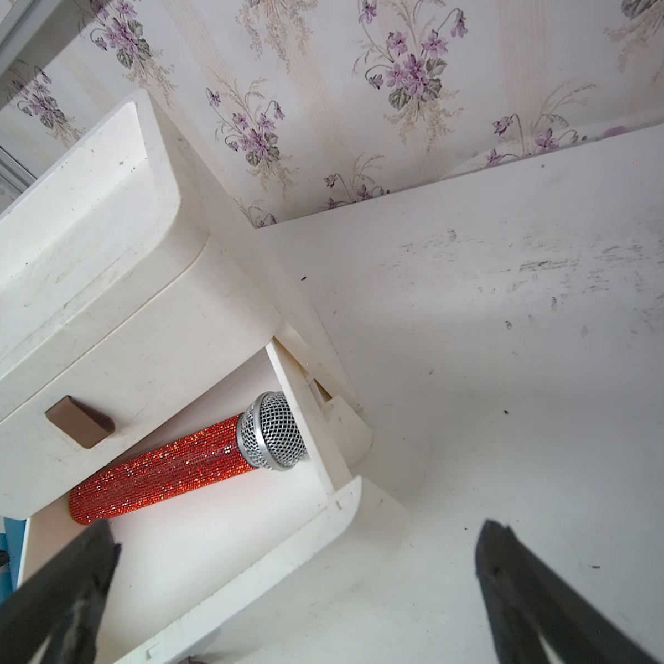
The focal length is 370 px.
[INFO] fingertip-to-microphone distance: 15.8 cm.
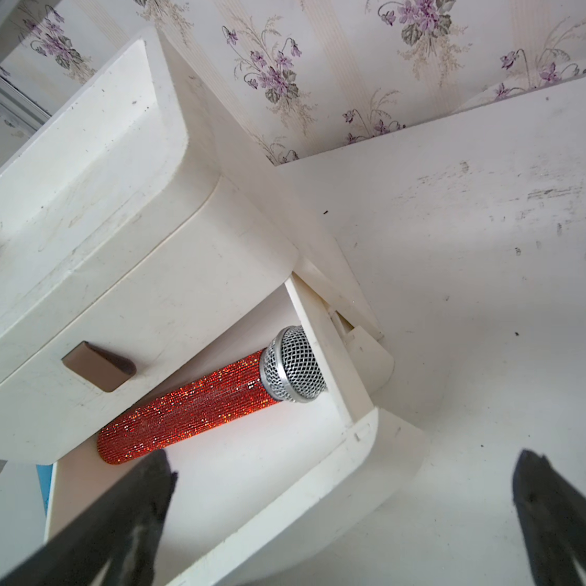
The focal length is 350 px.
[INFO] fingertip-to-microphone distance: 15.1 cm.
